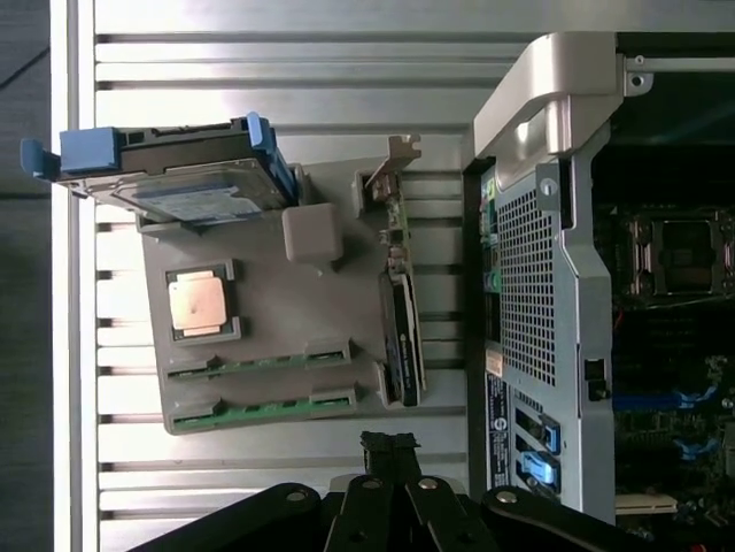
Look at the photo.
Question: Give me the range from the camera to the spot at pixel (x=170, y=208). (Unit: cm)
Answer: I'd say 29.6 cm.

Question: Give me the range from the camera to the ram near (x=257, y=362). (Unit: cm)
Answer: I'd say 35.9 cm.

Question: Give me the range from the camera to the spot at pixel (x=730, y=152). (Unit: cm)
Answer: I'd say 36.8 cm.

Question: Give me the range from the camera to the spot at pixel (x=621, y=465). (Unit: cm)
Answer: I'd say 36.4 cm.

Question: Give me the range from the camera to the spot at pixel (x=580, y=40). (Unit: cm)
Answer: I'd say 21.6 cm.

